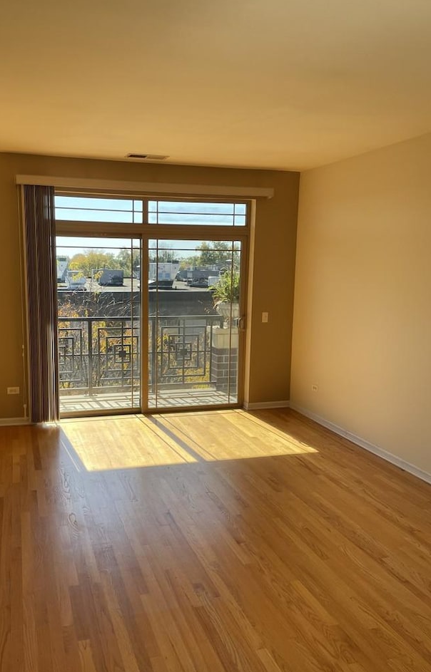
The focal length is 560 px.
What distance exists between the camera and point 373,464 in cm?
476

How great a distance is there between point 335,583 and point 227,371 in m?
3.55

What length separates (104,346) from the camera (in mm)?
5886

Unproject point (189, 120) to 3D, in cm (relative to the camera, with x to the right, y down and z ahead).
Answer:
(-18, -147, 385)

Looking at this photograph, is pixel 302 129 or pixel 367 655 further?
pixel 302 129

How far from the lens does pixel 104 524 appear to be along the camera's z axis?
360 cm

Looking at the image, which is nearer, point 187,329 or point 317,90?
point 317,90

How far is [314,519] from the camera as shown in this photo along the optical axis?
12.4 feet

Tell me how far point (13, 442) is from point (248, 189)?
11.2 feet

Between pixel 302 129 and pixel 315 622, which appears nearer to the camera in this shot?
pixel 315 622

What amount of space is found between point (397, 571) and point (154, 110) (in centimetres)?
314

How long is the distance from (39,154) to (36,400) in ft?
7.79

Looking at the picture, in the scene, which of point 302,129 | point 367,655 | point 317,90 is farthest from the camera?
point 302,129

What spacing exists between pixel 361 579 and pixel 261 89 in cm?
274

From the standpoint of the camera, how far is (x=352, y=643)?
99.9 inches

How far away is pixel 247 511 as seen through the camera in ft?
12.6

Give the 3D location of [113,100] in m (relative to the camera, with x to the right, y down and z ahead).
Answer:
(-0.62, -1.42, 3.41)

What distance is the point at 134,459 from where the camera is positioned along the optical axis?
4.77 metres

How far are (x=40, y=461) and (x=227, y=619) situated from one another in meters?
2.53

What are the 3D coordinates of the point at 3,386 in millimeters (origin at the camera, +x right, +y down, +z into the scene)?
(-2089, 499, 5534)

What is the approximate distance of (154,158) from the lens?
537cm

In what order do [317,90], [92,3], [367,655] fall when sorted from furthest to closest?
[317,90], [367,655], [92,3]

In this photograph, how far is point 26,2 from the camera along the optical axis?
6.88 feet
